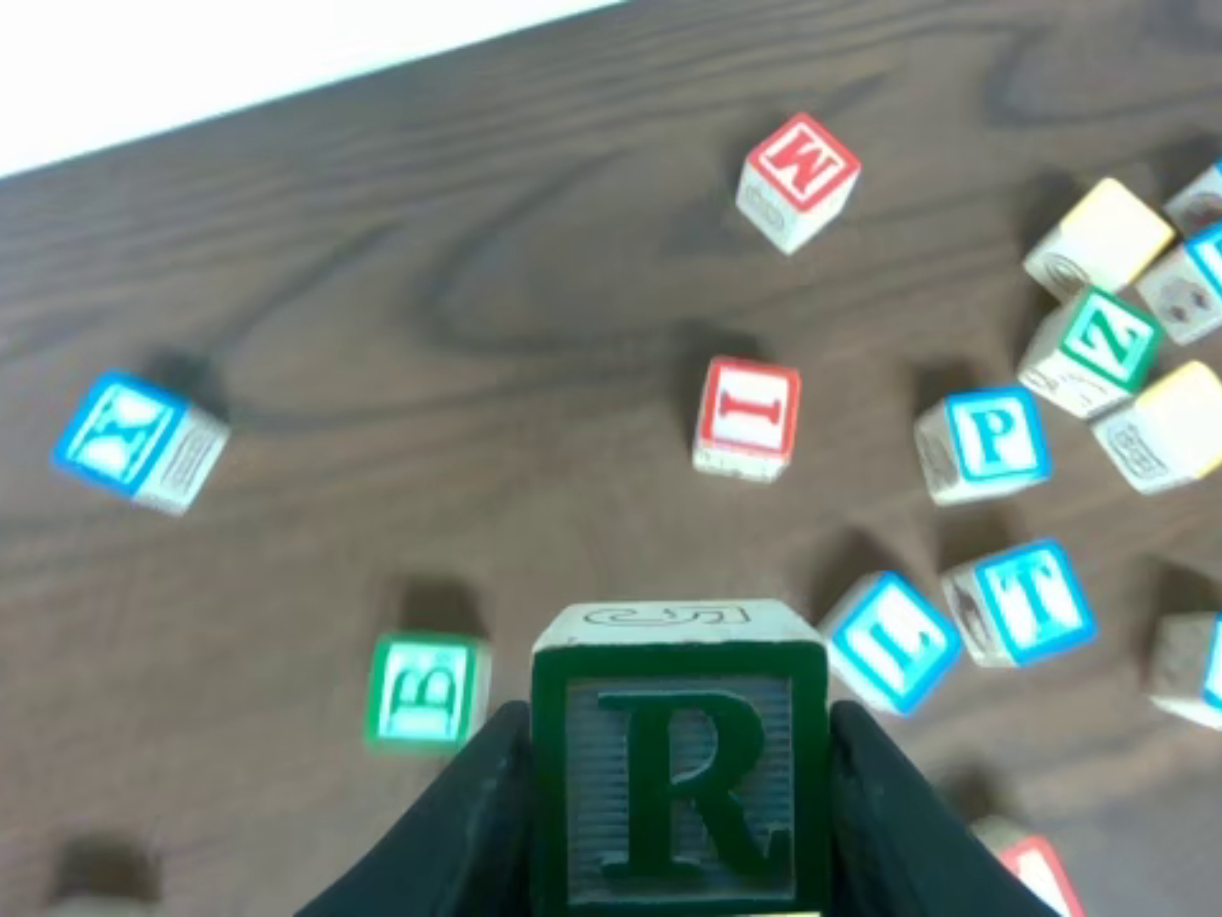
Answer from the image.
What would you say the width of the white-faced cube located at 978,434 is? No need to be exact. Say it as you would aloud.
Four centimetres.
